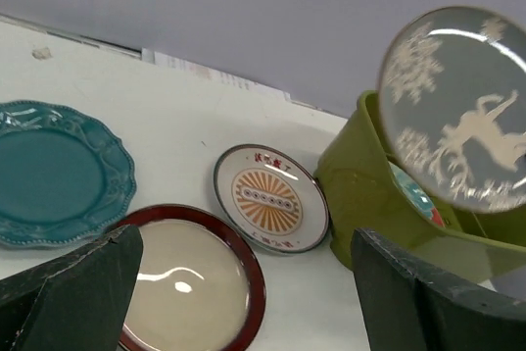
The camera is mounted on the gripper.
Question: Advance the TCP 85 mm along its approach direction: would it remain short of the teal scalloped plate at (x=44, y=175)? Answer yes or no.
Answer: Yes.

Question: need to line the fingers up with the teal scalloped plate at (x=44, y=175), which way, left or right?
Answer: Left.

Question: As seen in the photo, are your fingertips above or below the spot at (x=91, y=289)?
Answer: Above.

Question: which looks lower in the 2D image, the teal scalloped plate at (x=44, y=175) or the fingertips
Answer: The fingertips.

